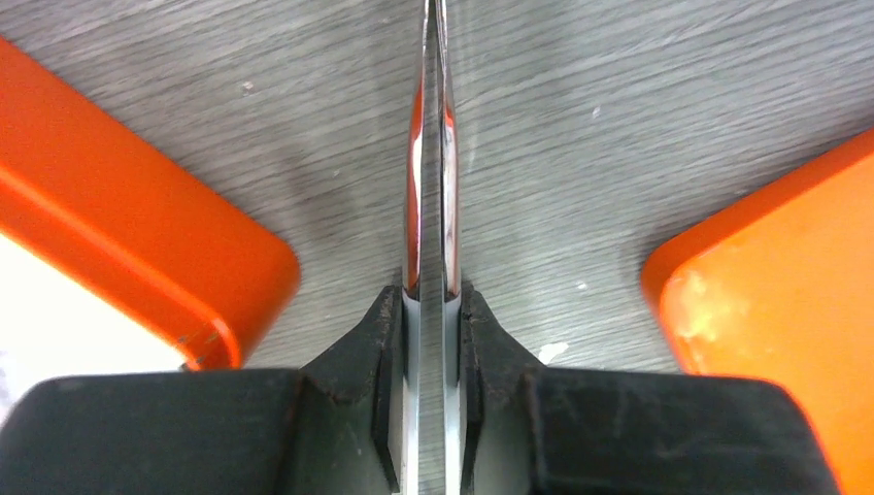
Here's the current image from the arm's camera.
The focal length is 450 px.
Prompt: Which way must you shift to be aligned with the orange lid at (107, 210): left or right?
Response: Left

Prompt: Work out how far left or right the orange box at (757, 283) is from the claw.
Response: 0.108 metres right

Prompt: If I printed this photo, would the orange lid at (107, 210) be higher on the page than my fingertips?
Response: Yes

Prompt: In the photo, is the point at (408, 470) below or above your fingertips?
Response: Below

